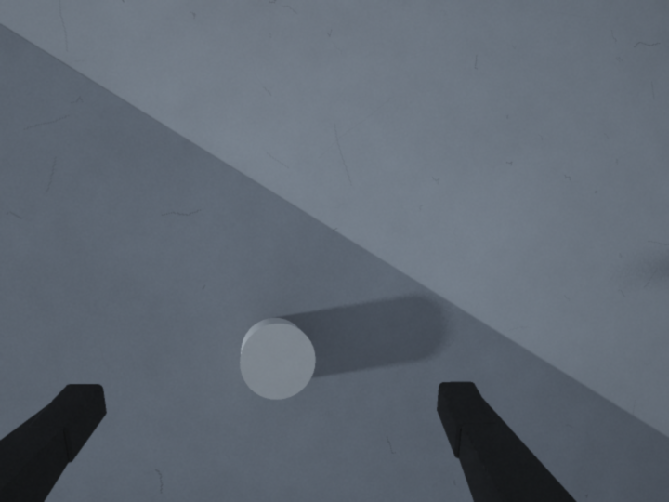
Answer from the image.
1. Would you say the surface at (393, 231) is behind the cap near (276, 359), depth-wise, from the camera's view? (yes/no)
Yes
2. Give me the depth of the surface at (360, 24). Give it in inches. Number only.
7.8
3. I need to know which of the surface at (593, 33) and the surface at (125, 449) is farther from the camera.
surface at (593, 33)
